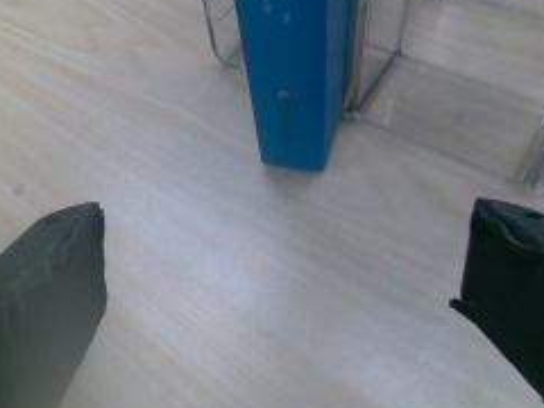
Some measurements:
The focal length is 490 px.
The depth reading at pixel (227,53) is 10.2 inches.
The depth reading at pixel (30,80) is 10.4 inches.
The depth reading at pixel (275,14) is 5.8 inches.
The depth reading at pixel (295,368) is 7.1 inches.
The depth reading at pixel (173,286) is 7.8 inches.
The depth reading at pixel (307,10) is 5.7 inches.
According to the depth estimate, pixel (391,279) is 7.6 inches from the camera.
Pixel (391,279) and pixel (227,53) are 5.7 inches apart.
